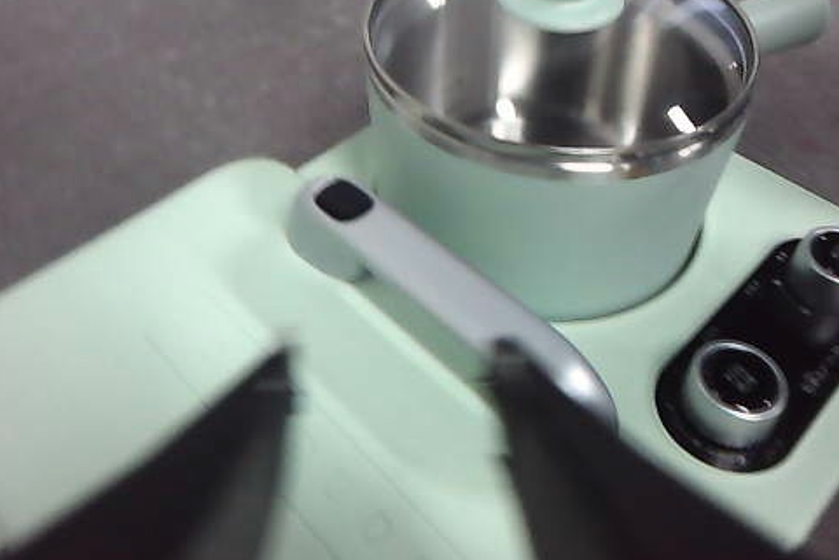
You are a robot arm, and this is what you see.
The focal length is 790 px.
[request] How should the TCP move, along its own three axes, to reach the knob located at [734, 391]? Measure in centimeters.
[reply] Right 12.4cm, down 10.5cm and forward 13.1cm.
